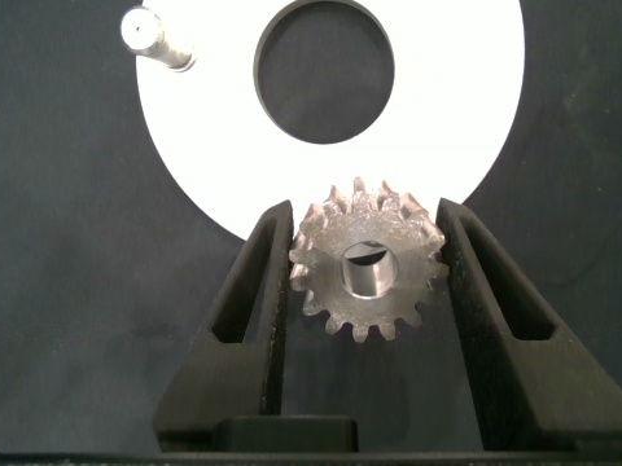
Q1. distance from camera to the silvery planetary gear located at (367,275)? Answer in a sentence.
A1. The picture puts the silvery planetary gear located at (367,275) at a depth of 11.2 cm.

Q2. From the camera, how far is the spot at (367,299)? Answer in a sentence.
A2. From the viewpoint of this photo, the spot at (367,299) is 10.8 cm away.

Q3. State how much farther from the camera the spot at (27,216) is than the spot at (496,64). Answer in a sentence.
A3. Relative to the spot at (496,64), the spot at (27,216) is further back by 3.9 cm.

Q4. Estimate depth: the white disc located at (449,105). Answer in a sentence.
A4. The white disc located at (449,105) appears at a camera distance of 14.4 cm.

Q5. Next: the spot at (183,109) or the spot at (285,210), which is closer to the camera? Answer in a sentence.
A5. Checking the spot at (183,109) against the spot at (285,210), the one with less depth is the spot at (285,210).

Q6. For this image, determine the depth of the spot at (215,251). Answer in a sentence.
A6. Seen from the camera, the spot at (215,251) lies at a depth of 17.3 cm.

Q7. From the camera, how far is the spot at (154,99)? Answer in a sentence.
A7. The distance between the camera and the spot at (154,99) comes out to 15.8 cm.

